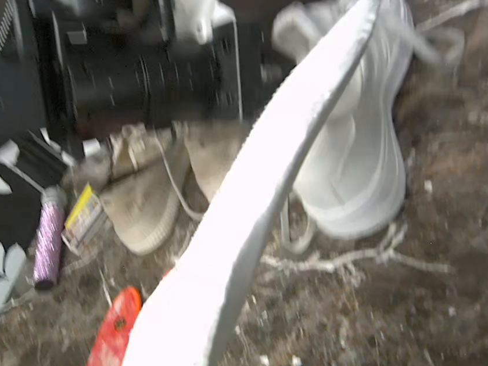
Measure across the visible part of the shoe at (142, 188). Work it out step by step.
True size ≈ 8.9 cm
Edge pixels: (111, 181), (178, 198)
Size in the image = √((178 - 111)² + (198 - 181)²) = 69 px
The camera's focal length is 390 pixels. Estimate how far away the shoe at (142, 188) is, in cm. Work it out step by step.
Depth = focal length · true size / size in the image = 390 · 8.9 / 69 = 50.3 cm
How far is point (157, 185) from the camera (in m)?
0.502
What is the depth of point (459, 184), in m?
0.289
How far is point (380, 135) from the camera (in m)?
0.284
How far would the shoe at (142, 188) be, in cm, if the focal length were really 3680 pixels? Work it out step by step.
Depth = focal length · true size / size in the image = 3680 · 8.9 / 69 = 474.7 cm
